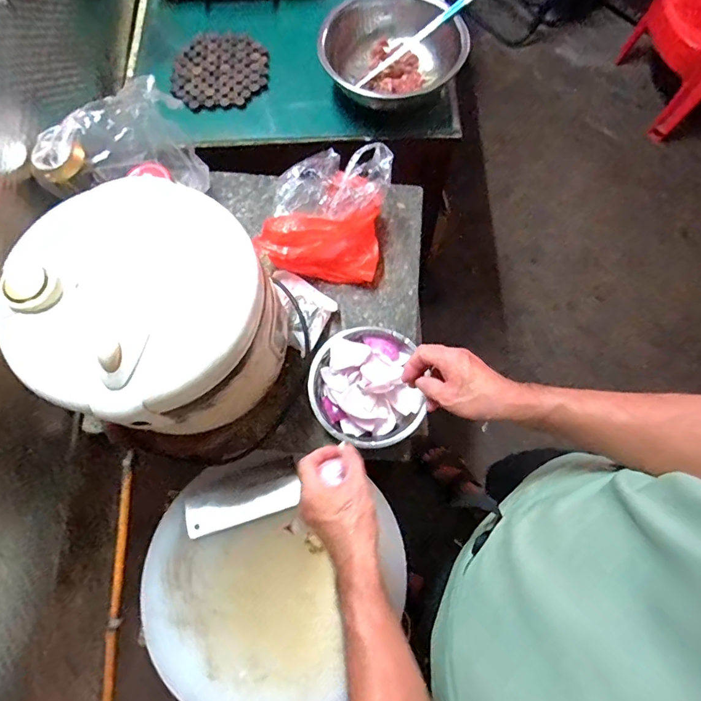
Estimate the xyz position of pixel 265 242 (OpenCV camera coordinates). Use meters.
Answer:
(-0.121, -0.156, 0.653)

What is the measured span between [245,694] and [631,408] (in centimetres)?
59.5

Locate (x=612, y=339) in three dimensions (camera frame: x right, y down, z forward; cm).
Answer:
(89.6, -3.8, 151.5)

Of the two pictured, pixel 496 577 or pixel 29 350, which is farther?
pixel 29 350

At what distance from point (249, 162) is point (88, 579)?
73.9 centimetres

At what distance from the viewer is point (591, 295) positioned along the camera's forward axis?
5.234ft

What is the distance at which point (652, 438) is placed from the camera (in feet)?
1.282

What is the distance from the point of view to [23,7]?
0.599 meters

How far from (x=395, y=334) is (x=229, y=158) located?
500 mm

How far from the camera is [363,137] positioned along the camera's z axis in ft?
2.512

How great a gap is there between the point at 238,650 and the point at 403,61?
969mm

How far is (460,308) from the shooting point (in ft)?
5.303

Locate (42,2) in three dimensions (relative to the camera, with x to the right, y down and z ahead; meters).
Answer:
(-0.426, -0.482, 0.636)

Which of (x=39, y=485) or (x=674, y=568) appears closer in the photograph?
(x=674, y=568)

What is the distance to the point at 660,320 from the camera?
155.9 centimetres

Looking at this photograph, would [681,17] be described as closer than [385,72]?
No

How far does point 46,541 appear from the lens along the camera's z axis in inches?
23.41

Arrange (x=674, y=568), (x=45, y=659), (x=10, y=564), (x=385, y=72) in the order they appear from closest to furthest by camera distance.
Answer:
(x=674, y=568)
(x=10, y=564)
(x=45, y=659)
(x=385, y=72)

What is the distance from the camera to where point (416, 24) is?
0.770 meters

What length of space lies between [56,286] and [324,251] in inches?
13.63

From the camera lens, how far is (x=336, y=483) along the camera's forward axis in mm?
496

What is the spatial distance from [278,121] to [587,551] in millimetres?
792

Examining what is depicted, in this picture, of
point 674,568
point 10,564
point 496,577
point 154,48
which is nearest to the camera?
point 674,568
